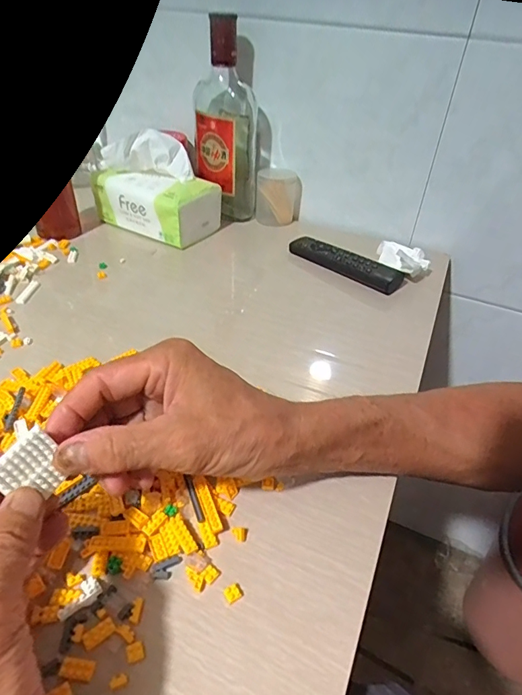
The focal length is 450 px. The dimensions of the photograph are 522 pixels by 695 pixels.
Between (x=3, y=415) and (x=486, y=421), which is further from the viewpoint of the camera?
(x=3, y=415)

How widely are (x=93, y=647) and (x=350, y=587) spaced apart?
0.465 feet

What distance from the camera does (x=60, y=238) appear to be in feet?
1.957

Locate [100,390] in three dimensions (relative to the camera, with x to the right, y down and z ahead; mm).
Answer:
(-89, 24, 253)

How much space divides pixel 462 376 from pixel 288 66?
517 millimetres

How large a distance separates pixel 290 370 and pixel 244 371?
0.042 m

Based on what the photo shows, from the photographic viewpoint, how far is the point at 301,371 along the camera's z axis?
0.413 m

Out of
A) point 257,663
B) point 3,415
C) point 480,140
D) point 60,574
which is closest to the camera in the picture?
point 257,663

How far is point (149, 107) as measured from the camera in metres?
0.683

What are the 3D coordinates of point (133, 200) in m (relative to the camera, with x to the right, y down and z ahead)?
(-0.164, -0.189, 0.584)

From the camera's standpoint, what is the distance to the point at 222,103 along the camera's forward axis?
609 mm

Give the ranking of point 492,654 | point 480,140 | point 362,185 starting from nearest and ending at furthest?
point 480,140 → point 362,185 → point 492,654

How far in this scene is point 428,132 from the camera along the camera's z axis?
0.541 meters

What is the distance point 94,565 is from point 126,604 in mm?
30

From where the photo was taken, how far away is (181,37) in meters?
0.579

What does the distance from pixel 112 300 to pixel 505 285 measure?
0.515 m

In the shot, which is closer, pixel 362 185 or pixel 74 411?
pixel 74 411

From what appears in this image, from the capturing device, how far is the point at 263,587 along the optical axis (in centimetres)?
26.3

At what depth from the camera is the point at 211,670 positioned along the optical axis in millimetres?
229

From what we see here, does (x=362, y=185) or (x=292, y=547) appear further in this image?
(x=362, y=185)

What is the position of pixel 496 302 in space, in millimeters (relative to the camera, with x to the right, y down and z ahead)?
(331, -63, 638)

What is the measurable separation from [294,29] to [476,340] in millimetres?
487

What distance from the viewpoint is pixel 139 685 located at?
22.2 centimetres
